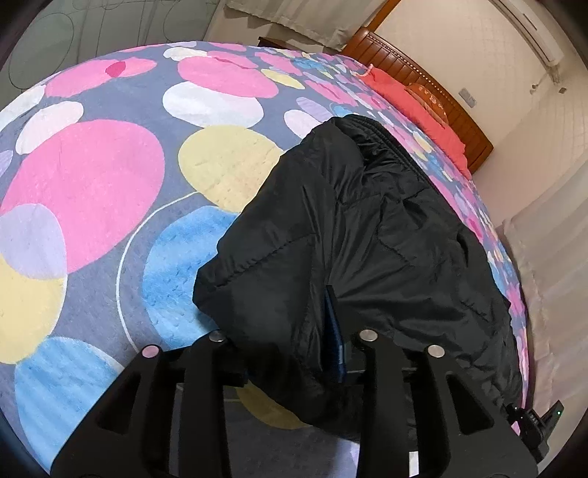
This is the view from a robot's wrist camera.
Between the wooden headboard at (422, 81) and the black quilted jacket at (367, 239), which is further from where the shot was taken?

The wooden headboard.

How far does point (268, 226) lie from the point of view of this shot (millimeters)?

112 millimeters.

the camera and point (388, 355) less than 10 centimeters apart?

Yes.

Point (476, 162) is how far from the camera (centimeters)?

136.4 centimeters.

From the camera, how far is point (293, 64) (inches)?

20.3 inches.

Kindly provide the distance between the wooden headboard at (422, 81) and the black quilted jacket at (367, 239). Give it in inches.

72.8 inches.

